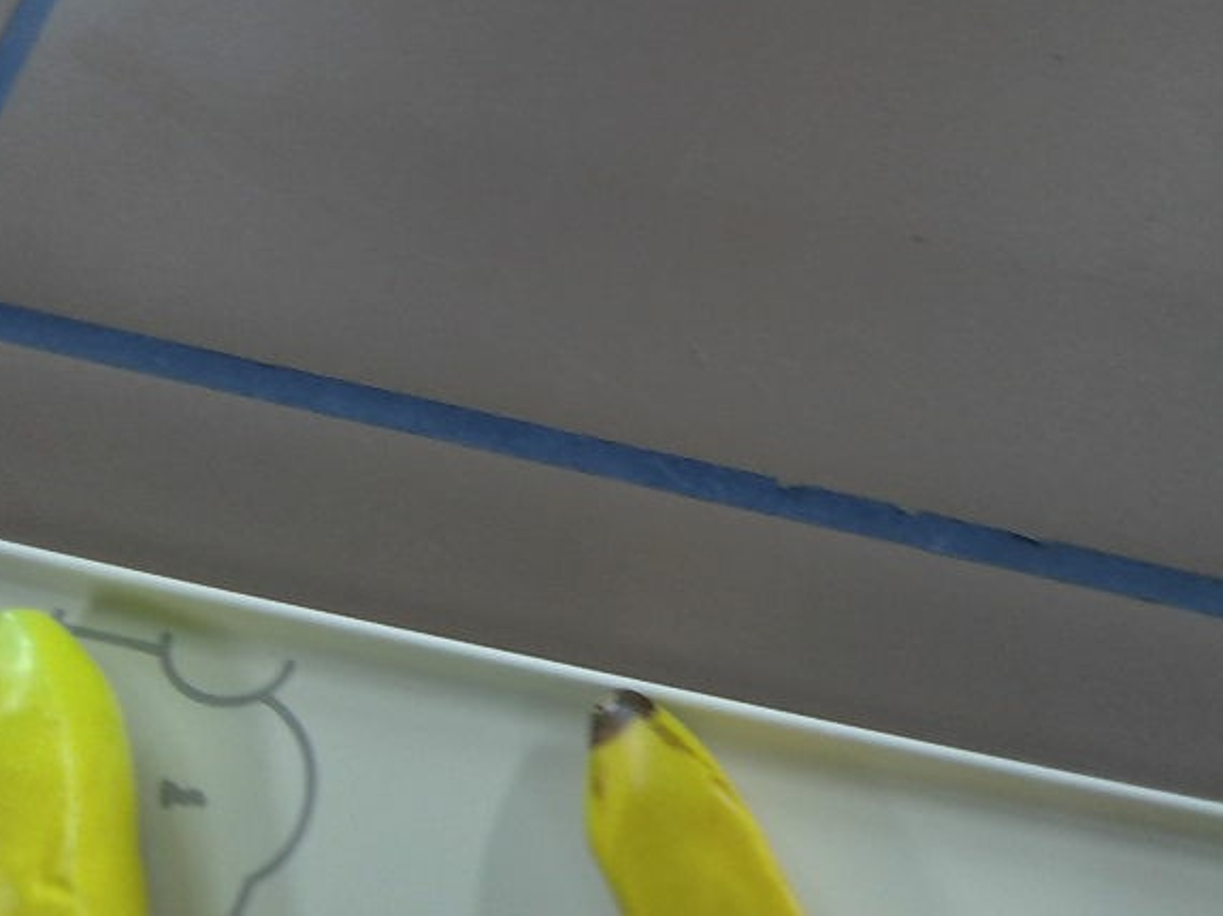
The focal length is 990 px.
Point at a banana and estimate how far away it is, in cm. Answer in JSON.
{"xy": [680, 846], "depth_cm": 19.3}
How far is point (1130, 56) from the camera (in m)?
0.296
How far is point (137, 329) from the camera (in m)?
0.253
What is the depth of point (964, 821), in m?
0.227
